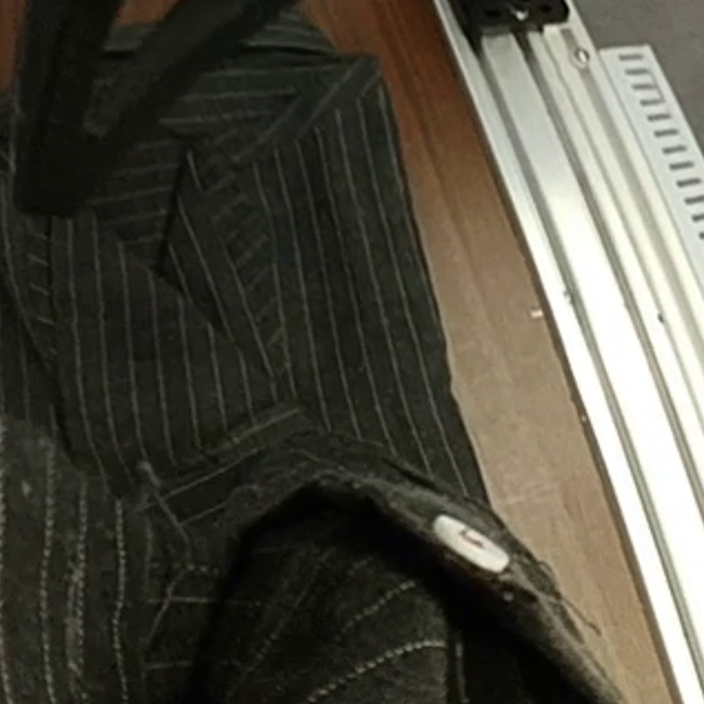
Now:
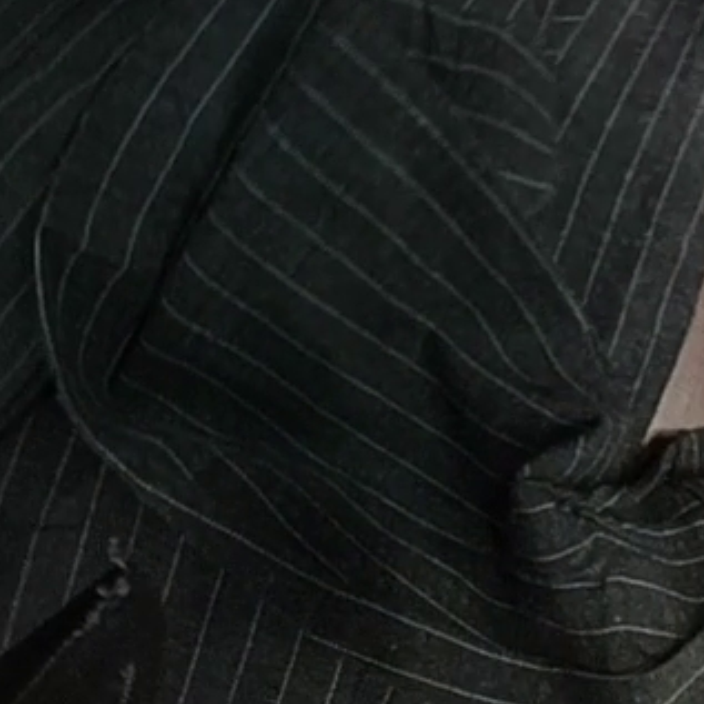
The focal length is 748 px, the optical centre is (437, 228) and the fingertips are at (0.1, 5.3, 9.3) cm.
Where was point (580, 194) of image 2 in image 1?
[362, 441]
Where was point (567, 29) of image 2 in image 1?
[279, 347]
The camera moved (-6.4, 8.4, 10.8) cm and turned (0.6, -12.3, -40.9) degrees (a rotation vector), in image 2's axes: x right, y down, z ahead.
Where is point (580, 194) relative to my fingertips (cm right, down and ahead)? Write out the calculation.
Match in image 1: (362, 441)
Lens distortion: small
With the camera's turn undone = (362, 441) rotated by (-0.6, 12.3, 40.9) degrees = (388, 400)
Disparity in y = 400 - 194 = 206 px
Pixels from centre = 400 - 228 = 172 px
Depth = (focal length * move down - pixels from centre * move ahead) / disparity = (748 * 8.4 - 172 * 10.8) / 206 = (6283.2 - 1857.6) / 206 = 4425.6 / 206 = 21.5 cm
Right of the camera = (x - centre x) * depth / focal length = (580 - 437) * 21.5 / 748 = 4.1 cm
Down from the camera = (y - centre y) * depth / focal length = (194 - 228) * 21.5 / 748 = -1.0 cm
From the fingertips = (right, down, depth) - fingertips = (4.1, -1.0, 21.5) - (0.1, 5.3, 9.3) = (4.0, -6.3, 12.2) cm
Between the fingers? no
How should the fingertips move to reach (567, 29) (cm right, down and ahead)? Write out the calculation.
Match in image 1: (279, 347)
Lens distortion: small
With the camera's turn undone = (279, 347) rotated by (-0.6, 12.3, 40.9) degrees = (388, 276)
Disparity in y = 276 - 29 = 247 px
Pixels from centre = 276 - 228 = 48 px
Depth = (focal length * move down - pixels from centre * move ahead) / disparity = (748 * 8.4 - 48 * 10.8) / 247 = (6283.2 - 518.4) / 247 = 5764.8 / 247 = 23.3 cm
Right of the camera ≈ 4.2 cm
Down from the camera ≈ -6.4 cm
From the fingertips = (right, down, depth) - fingertips = (4.2, -6.4, 23.3) - (0.1, 5.3, 9.3) = (4.1, -11.7, 14.0) cm
Between the fingers? no
